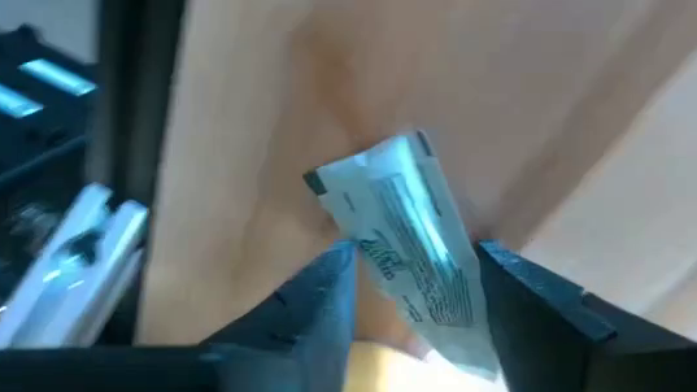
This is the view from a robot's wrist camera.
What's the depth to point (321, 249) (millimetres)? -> Depth: 107 millimetres.
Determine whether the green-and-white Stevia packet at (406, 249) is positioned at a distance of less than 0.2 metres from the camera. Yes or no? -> Yes.
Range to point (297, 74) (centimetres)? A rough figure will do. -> It's 9 centimetres away.
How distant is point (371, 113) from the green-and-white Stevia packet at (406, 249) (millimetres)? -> Somewhere around 32 millimetres.
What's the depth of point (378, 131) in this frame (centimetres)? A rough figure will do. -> Approximately 9 centimetres.
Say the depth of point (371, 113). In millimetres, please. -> Its depth is about 87 millimetres.
